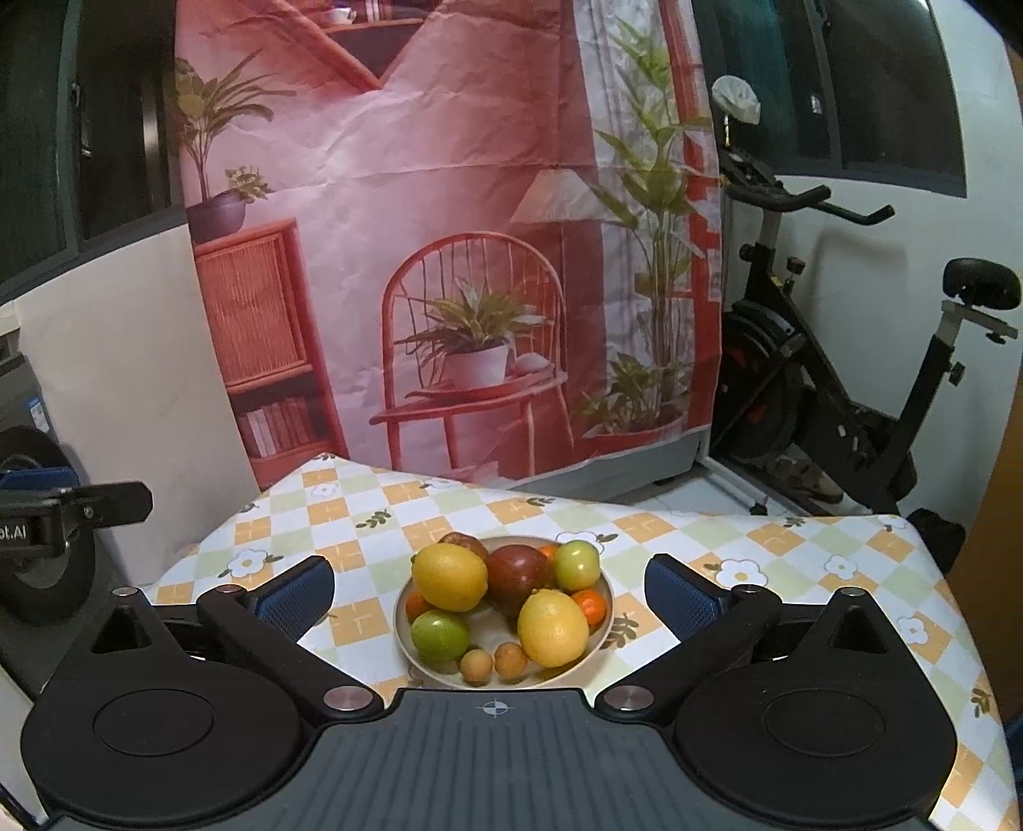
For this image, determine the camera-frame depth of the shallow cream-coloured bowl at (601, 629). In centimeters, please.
approx. 38.0 cm
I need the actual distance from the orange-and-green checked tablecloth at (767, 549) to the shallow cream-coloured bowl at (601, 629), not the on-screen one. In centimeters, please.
approx. 22.5 cm
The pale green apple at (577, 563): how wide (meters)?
approx. 0.043 m
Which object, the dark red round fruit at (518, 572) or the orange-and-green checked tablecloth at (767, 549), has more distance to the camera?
the orange-and-green checked tablecloth
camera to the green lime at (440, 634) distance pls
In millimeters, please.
approx. 360 mm
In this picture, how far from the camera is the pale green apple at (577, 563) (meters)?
approx. 0.406 m
